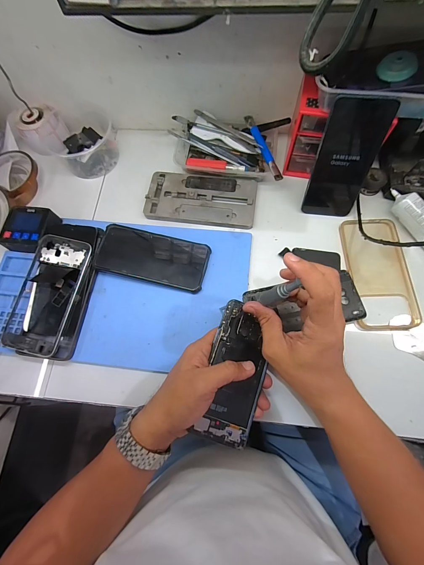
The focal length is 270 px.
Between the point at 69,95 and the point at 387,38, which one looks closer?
the point at 387,38

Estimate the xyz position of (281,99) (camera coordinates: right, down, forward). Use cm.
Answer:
(11.5, -30.3, 44.4)

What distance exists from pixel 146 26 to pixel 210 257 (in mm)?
322

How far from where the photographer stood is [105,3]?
0.245 metres

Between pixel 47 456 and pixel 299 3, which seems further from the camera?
pixel 47 456

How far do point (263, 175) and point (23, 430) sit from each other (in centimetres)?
130.8

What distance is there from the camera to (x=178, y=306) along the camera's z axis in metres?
0.388

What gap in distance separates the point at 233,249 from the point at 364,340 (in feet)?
0.741

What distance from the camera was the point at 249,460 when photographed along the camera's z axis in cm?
39.4

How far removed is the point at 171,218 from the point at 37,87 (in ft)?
1.050

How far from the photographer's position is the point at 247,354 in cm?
32.7

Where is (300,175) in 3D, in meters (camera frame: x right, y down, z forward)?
(0.152, -0.183, 0.460)

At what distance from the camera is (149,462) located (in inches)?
11.37

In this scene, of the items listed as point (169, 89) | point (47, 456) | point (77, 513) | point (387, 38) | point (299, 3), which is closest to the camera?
point (299, 3)

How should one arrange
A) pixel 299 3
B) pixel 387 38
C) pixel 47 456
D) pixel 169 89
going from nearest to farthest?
1. pixel 299 3
2. pixel 387 38
3. pixel 169 89
4. pixel 47 456

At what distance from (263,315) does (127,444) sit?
0.201 metres

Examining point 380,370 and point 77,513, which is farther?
point 380,370

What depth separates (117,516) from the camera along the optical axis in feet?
0.967

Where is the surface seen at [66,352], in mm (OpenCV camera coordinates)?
(-199, 97, 368)

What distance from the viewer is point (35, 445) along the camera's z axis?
1.098 metres

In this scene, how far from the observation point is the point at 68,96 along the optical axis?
1.497ft

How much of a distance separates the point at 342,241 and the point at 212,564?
404 millimetres

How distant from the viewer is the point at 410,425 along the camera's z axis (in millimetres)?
332
